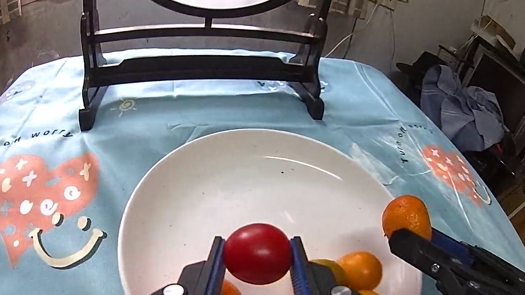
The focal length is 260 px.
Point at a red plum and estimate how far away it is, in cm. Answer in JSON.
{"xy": [257, 253], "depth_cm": 10.3}
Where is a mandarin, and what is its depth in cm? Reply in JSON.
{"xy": [406, 214], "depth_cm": 15.1}
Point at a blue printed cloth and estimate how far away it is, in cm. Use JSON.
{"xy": [46, 146], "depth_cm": 24.2}
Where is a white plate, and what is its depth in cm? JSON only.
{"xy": [248, 180], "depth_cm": 26.5}
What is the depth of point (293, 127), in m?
0.360
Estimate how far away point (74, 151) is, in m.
0.247
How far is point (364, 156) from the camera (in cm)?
33.1
